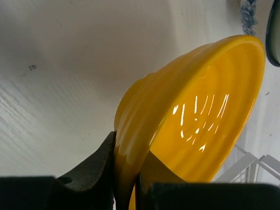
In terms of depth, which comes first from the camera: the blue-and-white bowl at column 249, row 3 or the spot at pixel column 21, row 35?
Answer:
the spot at pixel column 21, row 35
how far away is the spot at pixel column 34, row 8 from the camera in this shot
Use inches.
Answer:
5.0 inches
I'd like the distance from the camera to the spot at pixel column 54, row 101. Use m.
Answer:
0.161 metres
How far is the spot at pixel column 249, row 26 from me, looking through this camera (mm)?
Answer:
182 millimetres
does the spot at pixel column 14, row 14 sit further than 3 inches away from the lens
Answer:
yes
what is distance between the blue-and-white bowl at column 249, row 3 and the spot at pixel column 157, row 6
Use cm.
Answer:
7.1 centimetres
